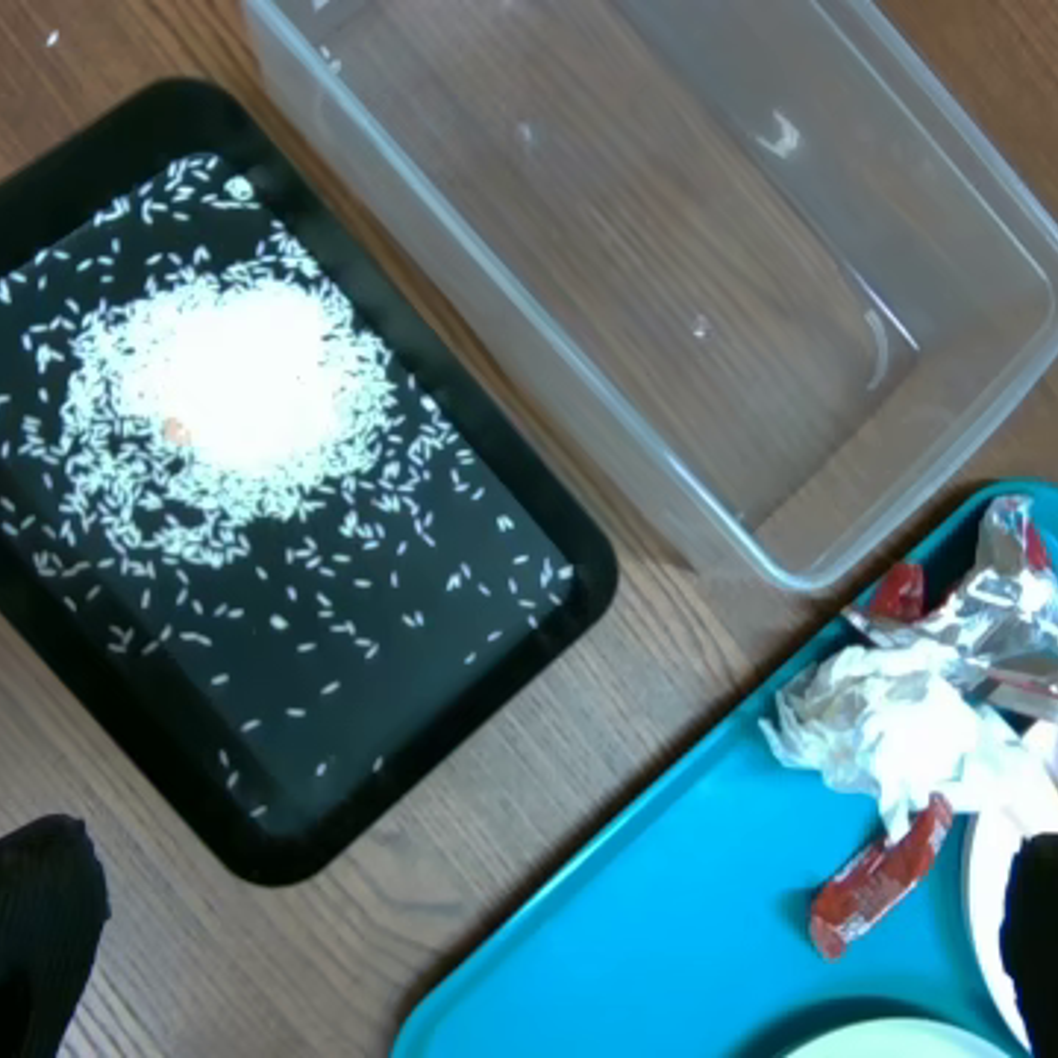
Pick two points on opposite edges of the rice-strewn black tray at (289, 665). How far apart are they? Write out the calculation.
True size ≈ 19.9 cm
Opposite edges: (18, 631), (397, 296)
Size in the image = √((397 − 18)² + (631 − 296)²) = 506 px
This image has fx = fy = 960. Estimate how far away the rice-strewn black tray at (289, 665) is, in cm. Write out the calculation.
Depth = focal length × true size / size in the image = 960 × 19.9 / 506 = 37.8 cm
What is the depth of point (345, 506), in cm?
39.8
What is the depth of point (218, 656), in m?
0.382
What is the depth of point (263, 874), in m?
0.374
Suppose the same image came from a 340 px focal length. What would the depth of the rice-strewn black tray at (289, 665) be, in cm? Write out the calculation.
Depth = focal length × true size / size in the image = 340 × 19.9 / 506 = 13.4 cm
